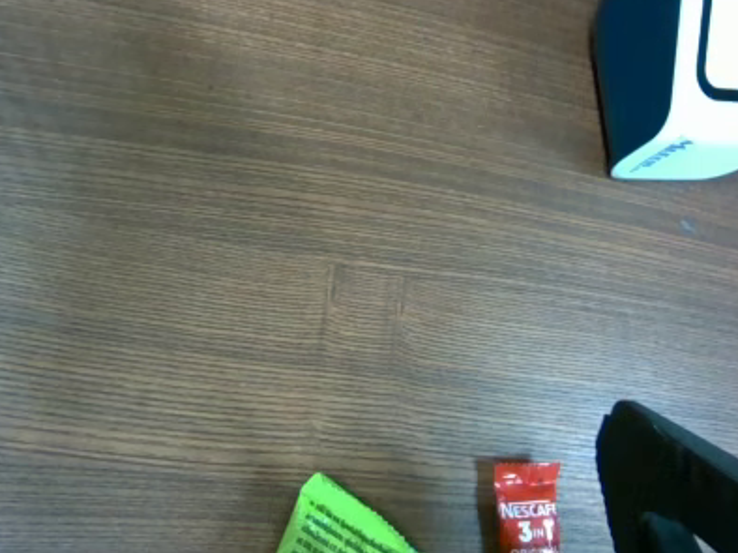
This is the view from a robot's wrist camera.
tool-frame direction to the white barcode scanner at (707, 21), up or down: Up
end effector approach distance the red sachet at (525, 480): 13.5 cm
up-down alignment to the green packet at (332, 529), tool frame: 16.3 cm down
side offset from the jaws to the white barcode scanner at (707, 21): 19.6 cm to the right
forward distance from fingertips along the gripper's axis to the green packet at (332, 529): 10.6 cm
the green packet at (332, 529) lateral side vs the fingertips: Right
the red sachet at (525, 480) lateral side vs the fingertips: Right
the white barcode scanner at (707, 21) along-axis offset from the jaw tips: 23.2 cm
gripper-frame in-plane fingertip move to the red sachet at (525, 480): 10.8 cm to the right; 16.7 cm down
